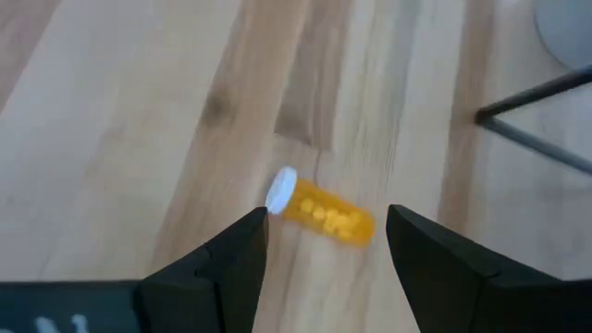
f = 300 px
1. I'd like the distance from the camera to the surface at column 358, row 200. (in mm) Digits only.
195
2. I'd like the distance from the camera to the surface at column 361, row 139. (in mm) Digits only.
204
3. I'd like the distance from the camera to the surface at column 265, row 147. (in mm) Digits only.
182
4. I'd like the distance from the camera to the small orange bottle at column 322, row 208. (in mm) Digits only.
183
